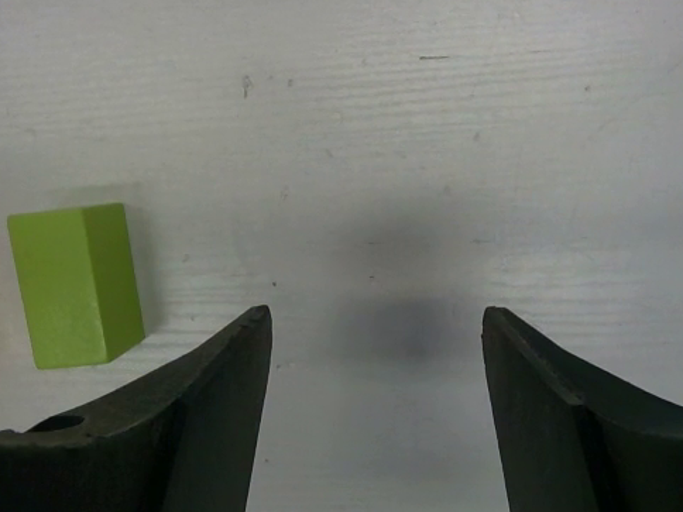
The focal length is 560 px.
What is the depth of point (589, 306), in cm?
18.9
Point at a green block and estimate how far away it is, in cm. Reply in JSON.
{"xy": [75, 285], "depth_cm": 16.7}
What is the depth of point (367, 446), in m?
0.198
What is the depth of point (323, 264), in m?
0.189
